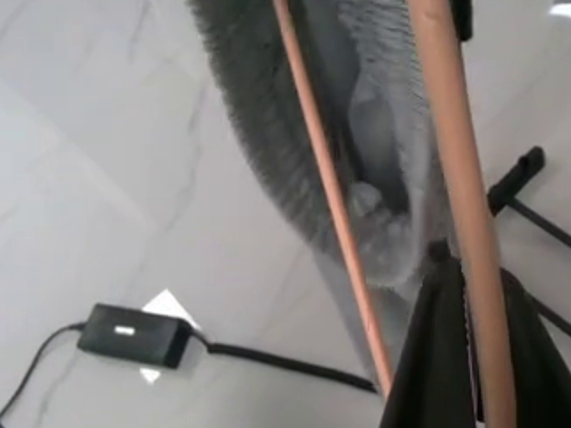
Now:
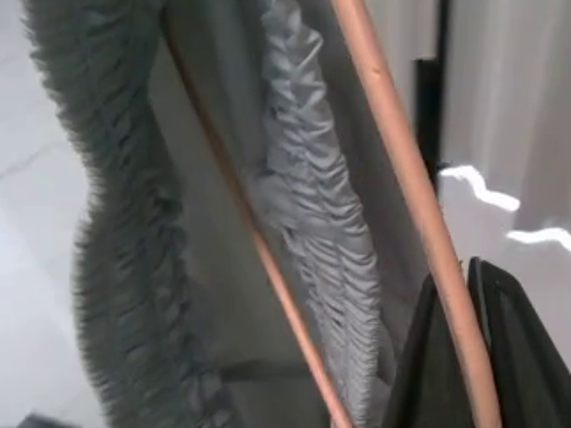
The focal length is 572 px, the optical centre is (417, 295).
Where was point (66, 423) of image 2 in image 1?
[132, 308]
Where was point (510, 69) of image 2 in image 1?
out of view
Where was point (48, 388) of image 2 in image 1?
[104, 276]
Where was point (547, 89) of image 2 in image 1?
out of view
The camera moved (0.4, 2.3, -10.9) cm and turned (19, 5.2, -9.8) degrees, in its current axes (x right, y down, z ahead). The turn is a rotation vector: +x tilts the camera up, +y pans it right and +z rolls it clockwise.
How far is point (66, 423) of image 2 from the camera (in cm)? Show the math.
In image 1: (132, 308)
Lens distortion: small
Without the rotation = (132, 308) rotated by (-19, -5.2, 9.8) degrees = (32, 451)
Disparity in x = 32 - 66 = -34 px
Pixels from centre = 32 - 417 = -385 px
Depth = (focal length * move right - pixels from centre * move ahead) / disparity = (572 * 0.4 - (-385) * (-10.9)) / (-34) = (228.8 - 4196.5) / (-34) = -3967.7 / (-34) = 116.7 cm
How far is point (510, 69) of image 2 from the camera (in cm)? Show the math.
In image 1: out of view, so can't triangulate
Estimated depth ~ 143.1 cm
